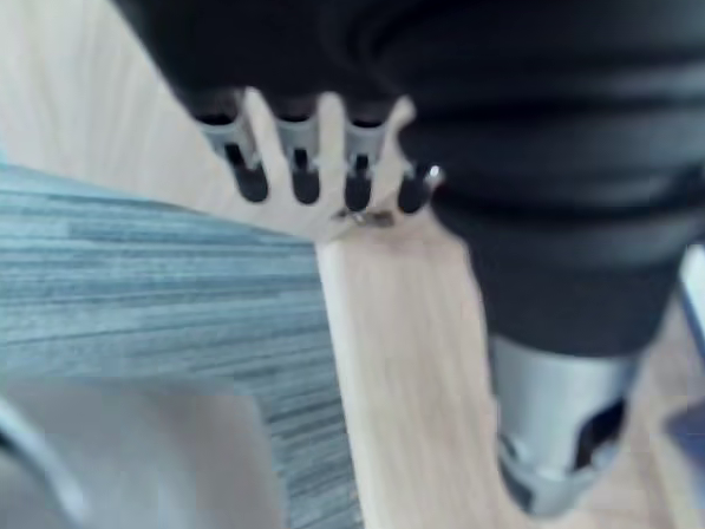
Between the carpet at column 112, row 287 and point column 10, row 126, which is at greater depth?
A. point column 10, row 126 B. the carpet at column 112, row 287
B
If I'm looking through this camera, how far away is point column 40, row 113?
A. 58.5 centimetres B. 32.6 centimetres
B
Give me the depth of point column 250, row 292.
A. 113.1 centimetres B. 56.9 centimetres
B
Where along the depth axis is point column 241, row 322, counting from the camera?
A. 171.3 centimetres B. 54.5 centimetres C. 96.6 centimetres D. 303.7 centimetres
B
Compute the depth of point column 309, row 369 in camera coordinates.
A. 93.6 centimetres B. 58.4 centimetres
B
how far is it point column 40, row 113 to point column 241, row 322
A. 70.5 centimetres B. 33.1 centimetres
B
